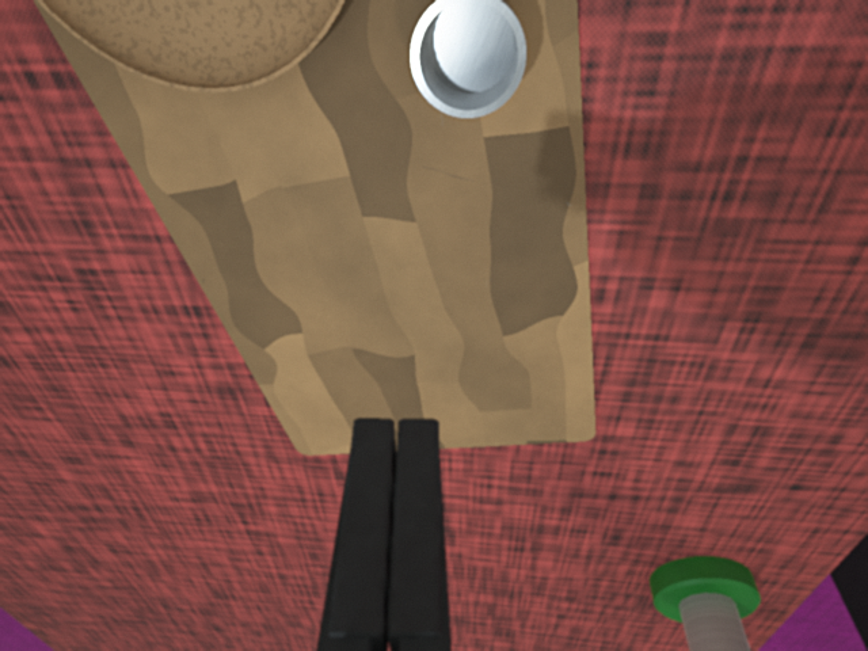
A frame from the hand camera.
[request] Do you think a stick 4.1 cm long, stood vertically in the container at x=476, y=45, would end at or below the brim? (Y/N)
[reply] N
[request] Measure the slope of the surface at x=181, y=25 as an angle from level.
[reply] 0°
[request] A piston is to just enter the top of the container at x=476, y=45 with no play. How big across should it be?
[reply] 3.9 cm
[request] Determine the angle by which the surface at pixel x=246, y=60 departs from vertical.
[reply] 63°
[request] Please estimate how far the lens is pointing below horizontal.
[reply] 51°
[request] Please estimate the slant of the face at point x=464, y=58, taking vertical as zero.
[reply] 90°
